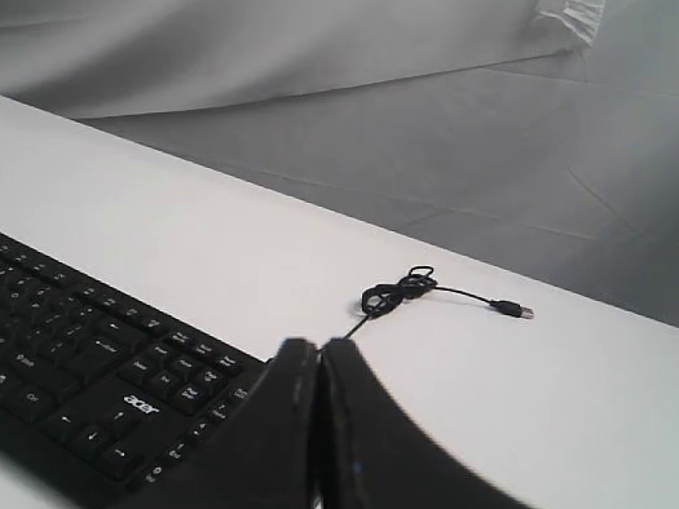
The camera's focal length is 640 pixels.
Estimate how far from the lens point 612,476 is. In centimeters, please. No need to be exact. 44 centimeters
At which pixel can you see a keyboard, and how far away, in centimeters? 39,341, 37 centimeters
